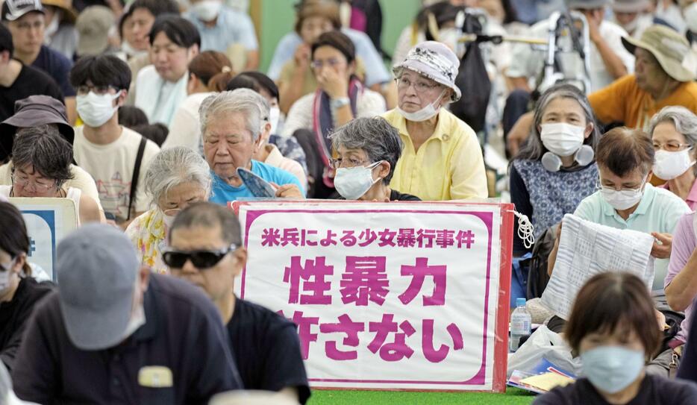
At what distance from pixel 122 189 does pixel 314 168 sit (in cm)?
242

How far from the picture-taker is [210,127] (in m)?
14.8

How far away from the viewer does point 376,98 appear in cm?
2120

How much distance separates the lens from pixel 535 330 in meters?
14.5

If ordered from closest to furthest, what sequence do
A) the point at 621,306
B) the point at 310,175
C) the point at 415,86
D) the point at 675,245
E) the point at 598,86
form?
the point at 621,306 → the point at 675,245 → the point at 415,86 → the point at 310,175 → the point at 598,86

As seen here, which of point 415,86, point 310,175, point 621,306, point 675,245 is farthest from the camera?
point 310,175

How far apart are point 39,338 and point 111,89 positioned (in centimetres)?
913

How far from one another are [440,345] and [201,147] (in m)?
4.73

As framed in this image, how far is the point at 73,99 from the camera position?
21.4 meters

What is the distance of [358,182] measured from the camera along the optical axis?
14041 mm

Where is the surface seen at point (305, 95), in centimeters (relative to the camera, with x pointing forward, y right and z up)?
(2323, -37, 92)

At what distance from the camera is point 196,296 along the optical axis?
28.6 feet

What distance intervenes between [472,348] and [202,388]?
468 cm

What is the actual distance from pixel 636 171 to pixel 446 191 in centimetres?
190

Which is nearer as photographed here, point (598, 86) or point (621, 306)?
point (621, 306)

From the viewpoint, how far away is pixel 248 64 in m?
26.4

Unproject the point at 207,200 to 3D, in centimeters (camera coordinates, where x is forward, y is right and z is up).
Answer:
(1328, -70, 1)

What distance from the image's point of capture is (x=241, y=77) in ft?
59.1

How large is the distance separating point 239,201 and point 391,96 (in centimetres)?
1136

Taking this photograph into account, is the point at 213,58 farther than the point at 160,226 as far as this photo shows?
Yes

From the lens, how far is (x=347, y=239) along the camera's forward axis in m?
13.4

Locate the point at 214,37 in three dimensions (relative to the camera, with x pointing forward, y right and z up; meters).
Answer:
(26.35, -1.31, 1.61)

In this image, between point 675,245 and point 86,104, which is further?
point 86,104
